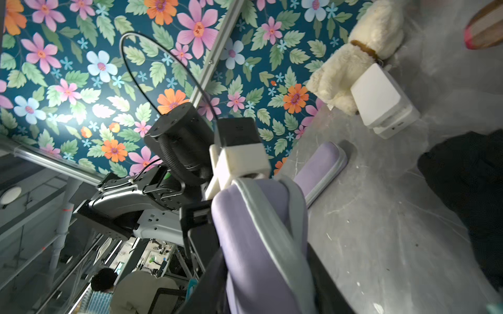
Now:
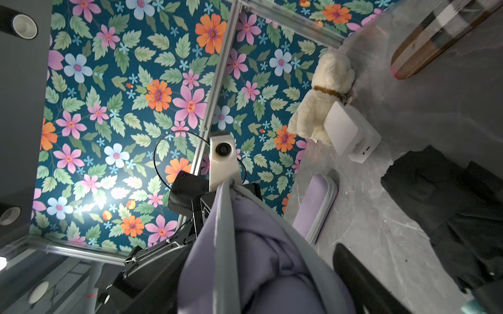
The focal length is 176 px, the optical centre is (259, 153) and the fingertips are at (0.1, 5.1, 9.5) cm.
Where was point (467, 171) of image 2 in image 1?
out of view
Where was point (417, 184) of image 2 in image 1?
[476, 168]
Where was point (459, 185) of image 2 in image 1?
out of view
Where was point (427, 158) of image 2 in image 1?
[492, 143]
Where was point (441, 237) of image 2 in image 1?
[493, 232]
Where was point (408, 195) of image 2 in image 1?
[457, 179]
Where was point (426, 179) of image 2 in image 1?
[490, 165]
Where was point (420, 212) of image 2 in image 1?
[469, 200]
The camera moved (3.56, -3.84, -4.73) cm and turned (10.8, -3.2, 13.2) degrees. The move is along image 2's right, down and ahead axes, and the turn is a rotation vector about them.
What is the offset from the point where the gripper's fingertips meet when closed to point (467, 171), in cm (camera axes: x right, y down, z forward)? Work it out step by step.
Same point in image 1: out of view, so can't triangulate
Depth by eye ~ 17.8 cm
Right of the camera = (x - centre x) * depth / focal length = (467 - 259) * 17.8 / 176 = 21.0 cm
Down from the camera = (y - centre y) * depth / focal length = (171 - 153) * 17.8 / 176 = 1.8 cm
From the fingertips = (right, down, depth) - fingertips = (21.0, 1.8, 17.8) - (0.1, 5.1, 9.5) = (20.9, -3.3, 8.3) cm
Between the fingers? no
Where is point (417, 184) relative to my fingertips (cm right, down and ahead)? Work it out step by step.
Same point in image 1: (476, 168)
Lens distortion: small
Without the rotation = (476, 168) rotated by (-10.8, 3.2, -13.2) degrees = (506, 148)
Disparity in x = 506 - 417 = 89 px
Pixels from centre = 506 - 259 = 247 px
Depth = (focal length * move right - pixels from centre * move ahead) / disparity = (176 * 3.56 - 247 * (-4.73)) / 89 = (626.56 - (-1168.31)) / 89 = 1794.87 / 89 = 20.2 cm
Right of the camera ~ 18.1 cm
Down from the camera ~ 3.4 cm
From the fingertips = (right, down, depth) - fingertips = (18.1, 3.4, 20.2) - (0.1, 5.1, 9.5) = (18.0, -1.7, 10.7) cm
Between the fingers? no
